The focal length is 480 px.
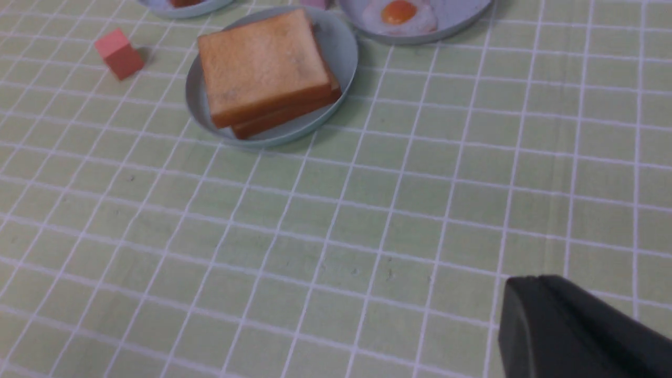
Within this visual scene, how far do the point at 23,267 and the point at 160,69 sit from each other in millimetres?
258

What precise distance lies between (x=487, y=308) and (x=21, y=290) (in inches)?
16.20

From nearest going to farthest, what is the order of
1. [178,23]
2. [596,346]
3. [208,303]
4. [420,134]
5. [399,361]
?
[596,346], [399,361], [208,303], [420,134], [178,23]

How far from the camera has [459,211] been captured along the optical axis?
405 millimetres

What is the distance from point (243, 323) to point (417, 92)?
0.275 m

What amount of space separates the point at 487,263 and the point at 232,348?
0.696 ft

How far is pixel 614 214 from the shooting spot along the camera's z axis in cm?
38.0

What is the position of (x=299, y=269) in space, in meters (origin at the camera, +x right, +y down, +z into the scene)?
(-0.039, 0.060, 0.402)

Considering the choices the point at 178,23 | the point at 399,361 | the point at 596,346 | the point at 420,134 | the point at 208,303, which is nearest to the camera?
the point at 596,346

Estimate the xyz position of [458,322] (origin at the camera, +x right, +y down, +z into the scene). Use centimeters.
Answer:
(8.4, 9.4, 35.8)

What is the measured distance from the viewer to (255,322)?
1.261 ft

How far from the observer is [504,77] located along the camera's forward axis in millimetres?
469

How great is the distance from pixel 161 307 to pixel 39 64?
40.5cm

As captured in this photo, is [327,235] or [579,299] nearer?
[579,299]

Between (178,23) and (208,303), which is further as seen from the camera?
(178,23)

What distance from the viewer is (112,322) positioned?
0.406m

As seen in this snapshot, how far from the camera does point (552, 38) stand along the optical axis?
0.483 metres

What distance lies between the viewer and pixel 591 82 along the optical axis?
1.471 feet

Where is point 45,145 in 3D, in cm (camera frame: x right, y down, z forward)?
(-33.3, -5.7, 52.9)

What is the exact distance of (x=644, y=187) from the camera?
0.387 metres

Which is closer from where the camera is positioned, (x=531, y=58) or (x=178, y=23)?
(x=531, y=58)

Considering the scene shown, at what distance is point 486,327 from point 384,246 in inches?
3.99

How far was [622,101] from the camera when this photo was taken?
1.416 ft
